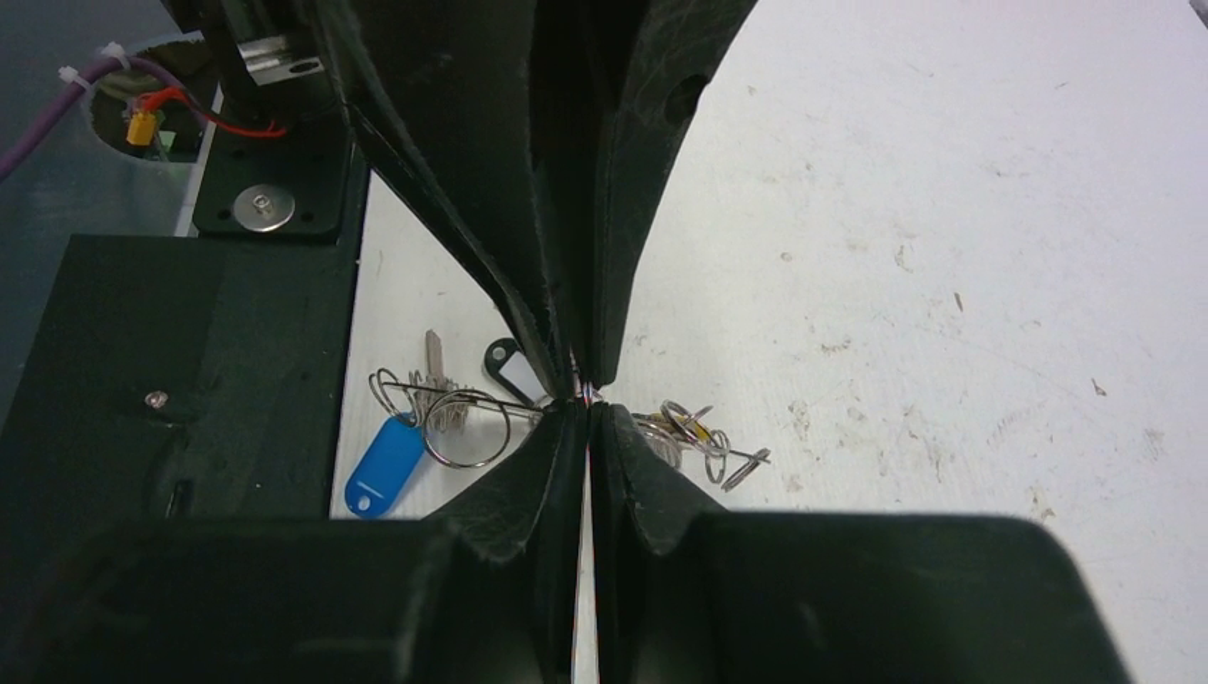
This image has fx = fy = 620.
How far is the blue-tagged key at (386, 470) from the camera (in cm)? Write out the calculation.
Physical span ≈ 2.1 cm
Opposite edges: (363, 457), (405, 481)
Apparent span = √((405 − 363)² + (481 − 457)²) = 48 px
Depth = focal length × physical span ÷ apparent span = 620 × 2.1 ÷ 48 = 27.1 cm
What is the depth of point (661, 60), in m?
0.086
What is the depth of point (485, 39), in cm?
6.9
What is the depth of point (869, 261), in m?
0.373
